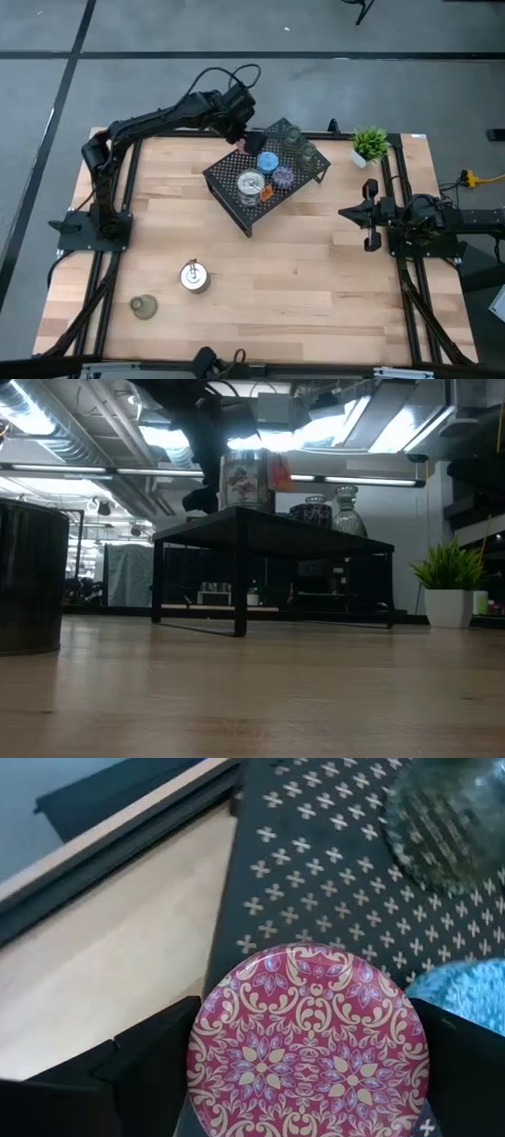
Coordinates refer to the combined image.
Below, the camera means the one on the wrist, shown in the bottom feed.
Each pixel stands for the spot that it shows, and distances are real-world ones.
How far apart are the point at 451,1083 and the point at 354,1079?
0.072 feet

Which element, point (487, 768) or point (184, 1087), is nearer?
point (184, 1087)

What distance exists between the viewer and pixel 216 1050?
0.283 ft

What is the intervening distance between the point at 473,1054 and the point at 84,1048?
24.5 centimetres

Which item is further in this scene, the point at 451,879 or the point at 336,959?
the point at 451,879

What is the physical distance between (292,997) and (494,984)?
87mm

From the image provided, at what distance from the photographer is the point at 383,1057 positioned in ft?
0.268

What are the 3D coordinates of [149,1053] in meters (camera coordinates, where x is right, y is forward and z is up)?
(-0.020, 0.071, -0.021)

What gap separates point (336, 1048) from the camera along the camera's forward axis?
83mm

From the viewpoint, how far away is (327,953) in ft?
0.271

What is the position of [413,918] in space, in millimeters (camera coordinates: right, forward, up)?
(76, 163, 14)

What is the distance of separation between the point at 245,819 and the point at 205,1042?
99 mm

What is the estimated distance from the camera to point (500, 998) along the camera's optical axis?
12.3 cm

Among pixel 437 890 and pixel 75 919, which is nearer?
pixel 437 890

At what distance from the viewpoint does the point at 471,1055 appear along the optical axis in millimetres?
72

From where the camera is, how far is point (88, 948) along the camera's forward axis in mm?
256

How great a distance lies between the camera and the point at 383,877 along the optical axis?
0.162 m
